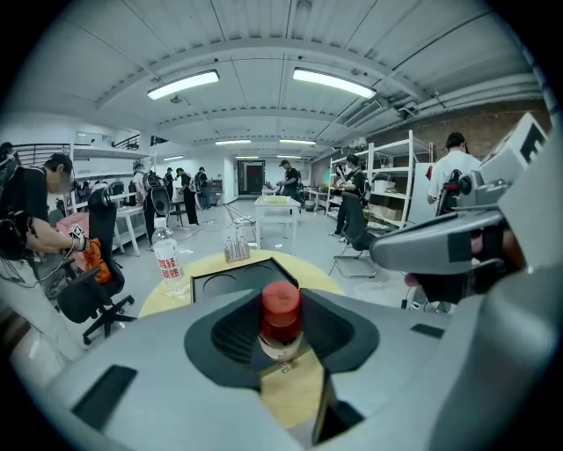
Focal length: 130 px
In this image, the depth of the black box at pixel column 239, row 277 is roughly 13 inches.
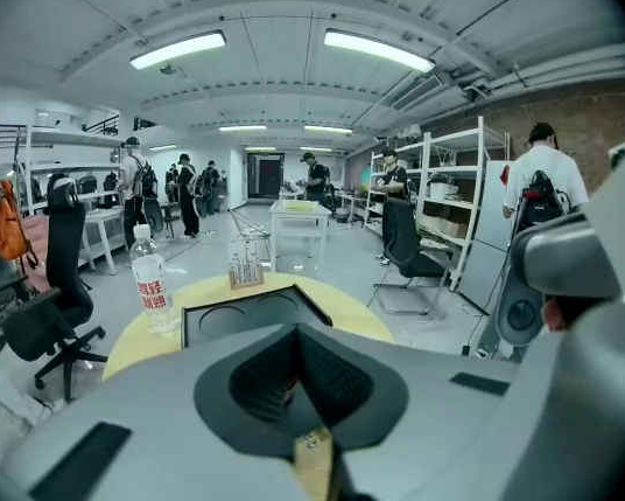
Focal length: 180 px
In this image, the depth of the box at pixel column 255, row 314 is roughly 12 inches.
